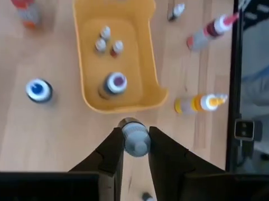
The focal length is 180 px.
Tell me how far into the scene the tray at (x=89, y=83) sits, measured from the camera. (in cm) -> 34.4 centimeters
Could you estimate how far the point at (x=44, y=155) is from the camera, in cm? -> 30.7 centimeters
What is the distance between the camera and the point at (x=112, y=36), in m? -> 0.369 meters
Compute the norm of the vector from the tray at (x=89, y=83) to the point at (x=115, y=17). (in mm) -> 148 millimeters
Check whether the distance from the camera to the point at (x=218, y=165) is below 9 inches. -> No
